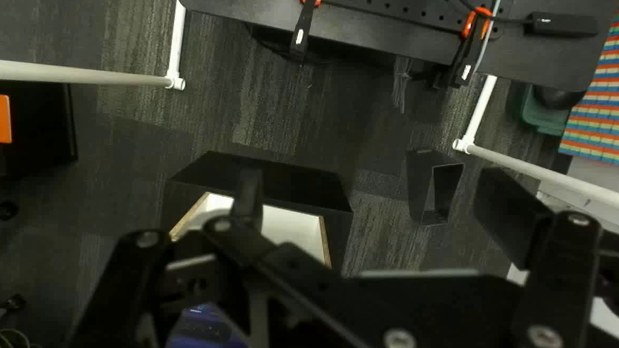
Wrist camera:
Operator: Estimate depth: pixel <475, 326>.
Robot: 8.0 cm.
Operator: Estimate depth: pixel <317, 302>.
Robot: 7.8 cm.
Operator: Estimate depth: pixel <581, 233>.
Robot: 11.2 cm.
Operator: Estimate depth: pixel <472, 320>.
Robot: 8.1 cm.
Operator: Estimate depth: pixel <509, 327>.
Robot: 7.4 cm.
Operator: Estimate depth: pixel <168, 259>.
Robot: 10.0 cm.
